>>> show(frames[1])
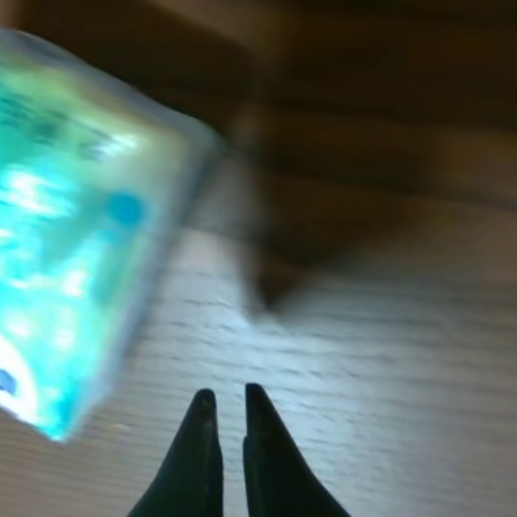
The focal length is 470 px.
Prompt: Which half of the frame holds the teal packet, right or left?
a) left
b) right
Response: a)

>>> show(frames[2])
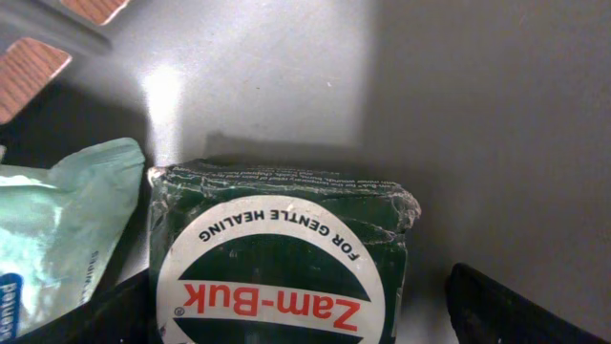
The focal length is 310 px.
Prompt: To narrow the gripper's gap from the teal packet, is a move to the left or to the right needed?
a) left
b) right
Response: a)

